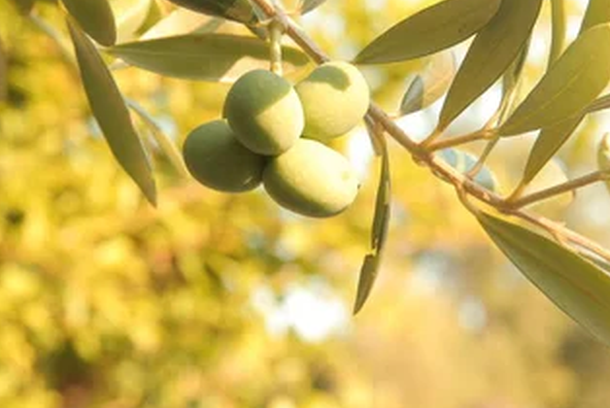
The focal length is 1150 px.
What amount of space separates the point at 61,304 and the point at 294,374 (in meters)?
0.38

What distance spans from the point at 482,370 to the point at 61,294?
1499 centimetres

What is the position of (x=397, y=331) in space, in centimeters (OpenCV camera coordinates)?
(13, 18, 161)

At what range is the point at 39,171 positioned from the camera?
1162 mm

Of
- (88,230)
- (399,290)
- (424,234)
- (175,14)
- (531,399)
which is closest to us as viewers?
(175,14)

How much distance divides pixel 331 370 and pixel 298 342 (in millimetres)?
383

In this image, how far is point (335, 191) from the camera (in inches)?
10.8

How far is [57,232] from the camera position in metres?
1.15

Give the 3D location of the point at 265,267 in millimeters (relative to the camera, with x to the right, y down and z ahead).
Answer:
(-46, 72, 1320)

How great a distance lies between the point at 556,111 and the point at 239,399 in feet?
3.91

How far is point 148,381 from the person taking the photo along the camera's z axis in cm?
139

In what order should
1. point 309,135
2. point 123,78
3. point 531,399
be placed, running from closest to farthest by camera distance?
point 309,135 < point 123,78 < point 531,399

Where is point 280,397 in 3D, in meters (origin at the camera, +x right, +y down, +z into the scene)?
(-0.03, 0.25, 1.52)

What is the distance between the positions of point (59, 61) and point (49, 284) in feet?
0.81

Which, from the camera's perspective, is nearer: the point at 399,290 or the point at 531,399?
the point at 399,290

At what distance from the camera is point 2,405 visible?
46.1 inches

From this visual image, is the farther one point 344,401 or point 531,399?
point 531,399

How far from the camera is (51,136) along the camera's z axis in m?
1.22

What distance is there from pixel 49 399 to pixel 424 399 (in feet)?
42.8

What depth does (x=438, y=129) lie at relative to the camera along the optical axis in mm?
300

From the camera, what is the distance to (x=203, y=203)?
1279 mm

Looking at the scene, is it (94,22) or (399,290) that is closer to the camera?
(94,22)

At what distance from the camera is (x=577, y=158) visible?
52.3 inches
